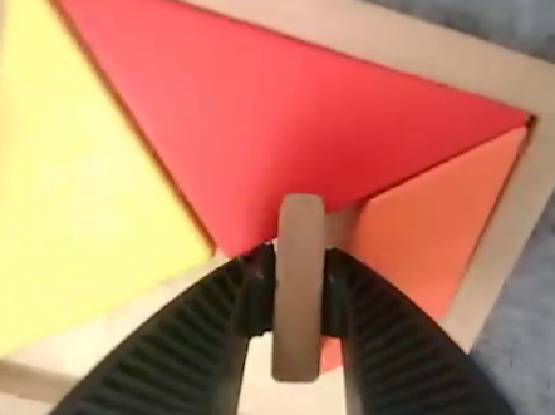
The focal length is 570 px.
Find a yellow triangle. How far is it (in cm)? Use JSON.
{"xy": [84, 223], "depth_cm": 12.6}
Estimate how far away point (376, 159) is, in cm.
12.1
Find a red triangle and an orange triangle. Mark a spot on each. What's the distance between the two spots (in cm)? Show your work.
Red triangle: pixel (255, 114), depth ≈ 11.7 cm
Orange triangle: pixel (417, 233), depth ≈ 12.8 cm
Difference across the image ≈ 4.4 cm
Depth difference = 12.8 − 11.7 = 1.1 cm
Total distance = √(difference across the image² + depth difference²) = √(4.4² + 1.1²) = 4.5 cm
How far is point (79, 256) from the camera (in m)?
0.129
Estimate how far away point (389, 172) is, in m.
0.122
